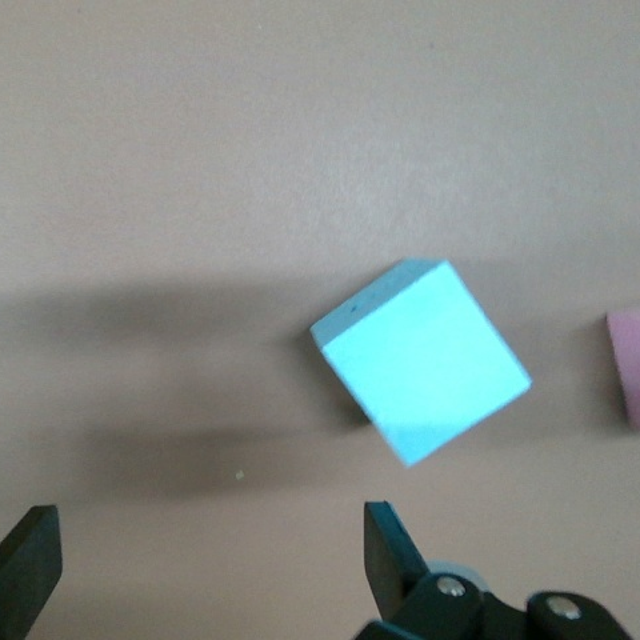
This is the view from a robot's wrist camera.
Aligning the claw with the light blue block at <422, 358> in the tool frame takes 8.0 centimeters right and 4.1 centimeters up.
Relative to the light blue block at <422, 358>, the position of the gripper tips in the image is lower.
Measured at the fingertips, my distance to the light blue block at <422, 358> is 9.9 centimeters.
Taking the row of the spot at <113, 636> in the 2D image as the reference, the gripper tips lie above it.
